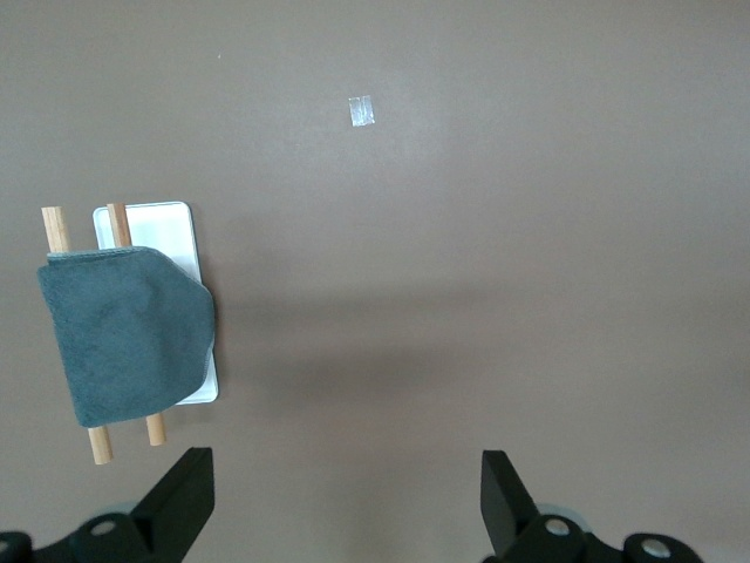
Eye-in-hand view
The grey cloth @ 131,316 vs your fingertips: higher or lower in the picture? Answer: Higher
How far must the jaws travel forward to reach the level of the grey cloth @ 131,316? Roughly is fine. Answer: About 10 inches
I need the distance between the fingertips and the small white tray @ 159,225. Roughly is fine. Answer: About 17 inches
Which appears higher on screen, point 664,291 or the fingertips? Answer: Point 664,291
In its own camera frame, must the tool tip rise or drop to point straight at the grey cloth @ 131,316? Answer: Up
